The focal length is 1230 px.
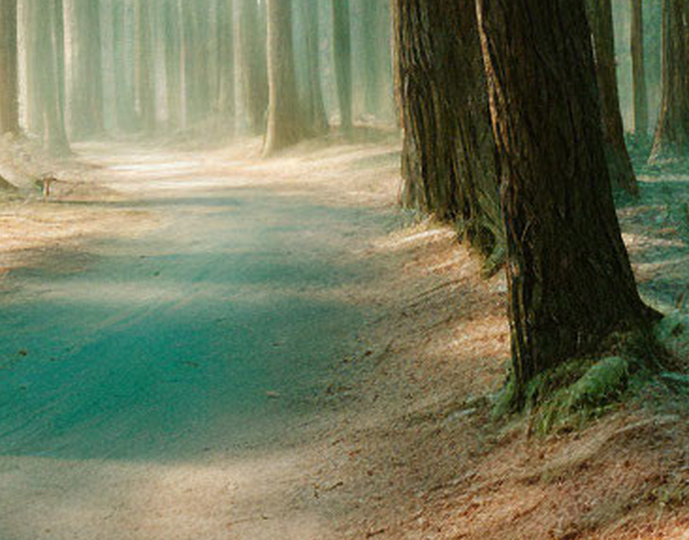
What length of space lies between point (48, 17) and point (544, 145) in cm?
2996

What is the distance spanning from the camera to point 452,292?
952 centimetres

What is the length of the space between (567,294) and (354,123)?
27430 millimetres

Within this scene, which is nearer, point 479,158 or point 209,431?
point 209,431

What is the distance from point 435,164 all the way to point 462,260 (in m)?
1.47

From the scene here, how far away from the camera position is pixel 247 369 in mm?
8421

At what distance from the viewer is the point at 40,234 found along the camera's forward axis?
45.7 feet

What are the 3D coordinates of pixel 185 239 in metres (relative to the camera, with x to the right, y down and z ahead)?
(-1.76, -0.35, 13.87)

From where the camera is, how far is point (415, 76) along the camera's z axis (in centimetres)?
1114

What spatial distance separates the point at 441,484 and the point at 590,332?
1.23 m

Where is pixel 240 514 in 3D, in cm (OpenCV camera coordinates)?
(-47, 111, 580)

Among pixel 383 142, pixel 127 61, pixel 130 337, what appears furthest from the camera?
pixel 127 61

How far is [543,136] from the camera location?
21.2 ft

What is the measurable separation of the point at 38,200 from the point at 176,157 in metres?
14.6

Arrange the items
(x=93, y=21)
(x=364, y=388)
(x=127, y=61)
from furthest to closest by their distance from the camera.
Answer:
(x=127, y=61) → (x=93, y=21) → (x=364, y=388)

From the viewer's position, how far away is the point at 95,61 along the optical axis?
4128cm

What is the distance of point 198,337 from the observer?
928 centimetres

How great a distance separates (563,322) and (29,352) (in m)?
4.18

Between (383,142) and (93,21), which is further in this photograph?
(93,21)

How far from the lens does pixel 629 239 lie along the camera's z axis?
34.5 ft

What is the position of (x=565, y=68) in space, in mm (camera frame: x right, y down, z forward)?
(1190, -1083, 6495)

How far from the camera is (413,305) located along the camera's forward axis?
31.5 ft
